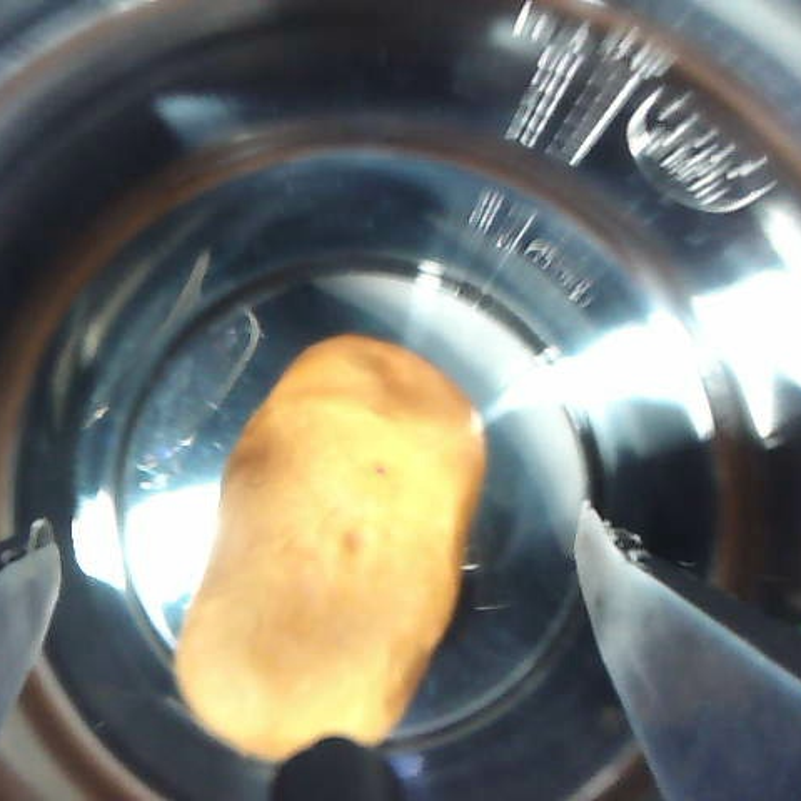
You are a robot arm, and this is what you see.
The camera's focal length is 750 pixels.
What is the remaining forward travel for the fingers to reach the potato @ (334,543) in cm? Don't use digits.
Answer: One centimetre.
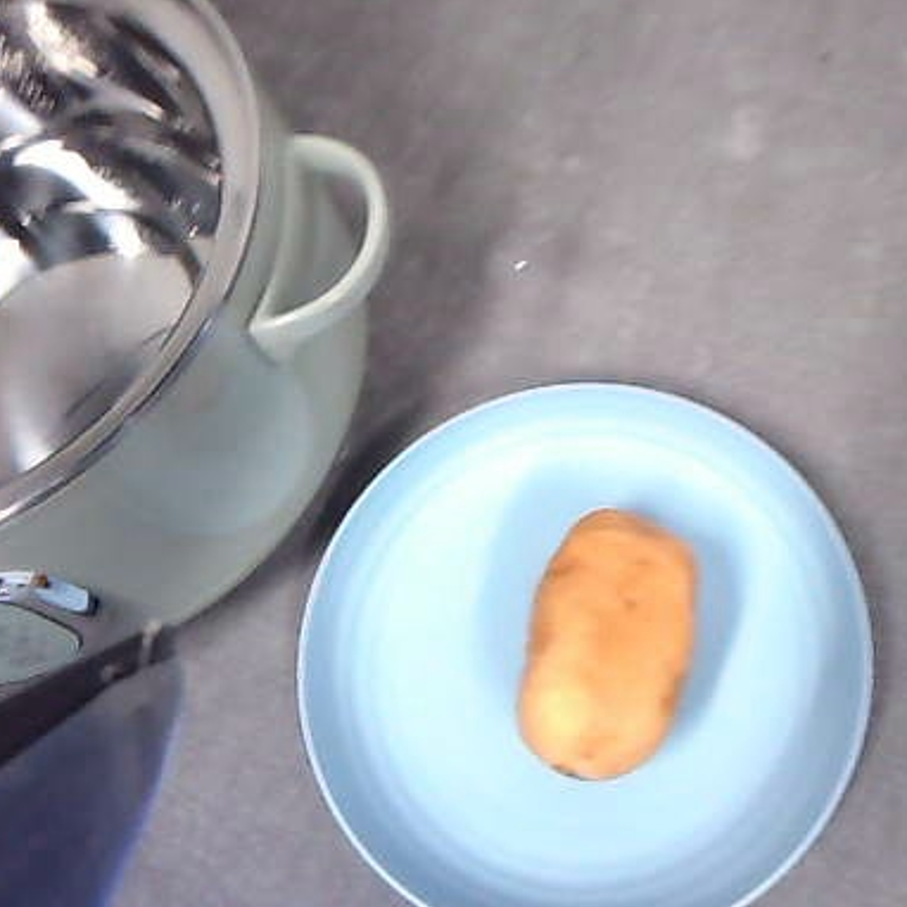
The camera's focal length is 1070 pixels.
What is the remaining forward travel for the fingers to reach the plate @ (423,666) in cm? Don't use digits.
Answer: Twenty-two centimetres.
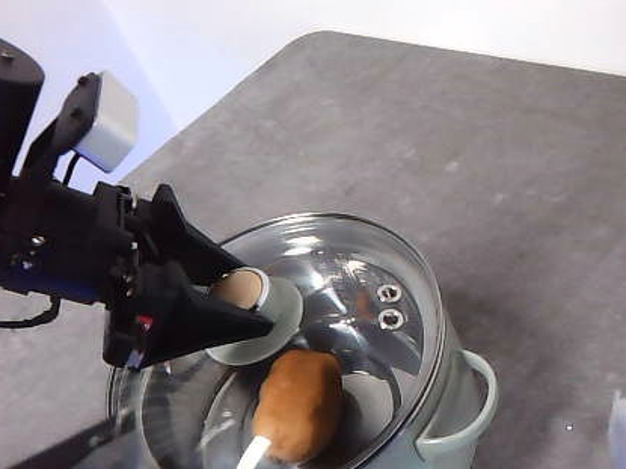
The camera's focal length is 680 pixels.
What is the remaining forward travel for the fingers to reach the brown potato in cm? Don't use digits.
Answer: Thirty centimetres.
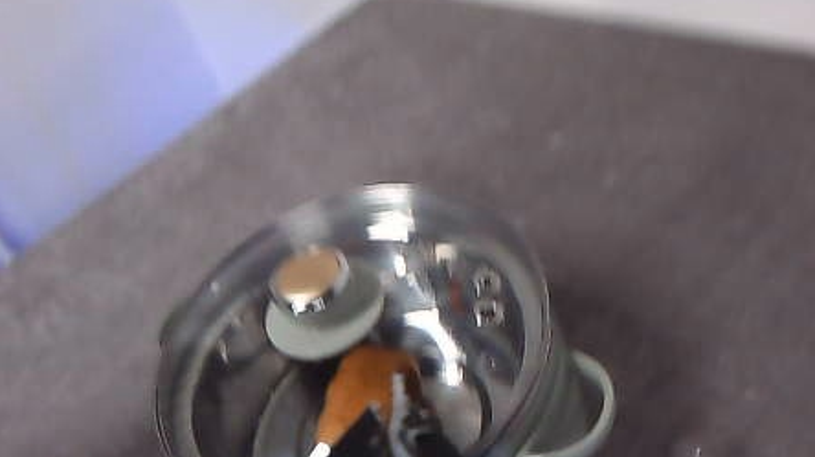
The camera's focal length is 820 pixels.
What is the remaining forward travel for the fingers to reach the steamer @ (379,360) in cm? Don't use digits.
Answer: Thirty-four centimetres.
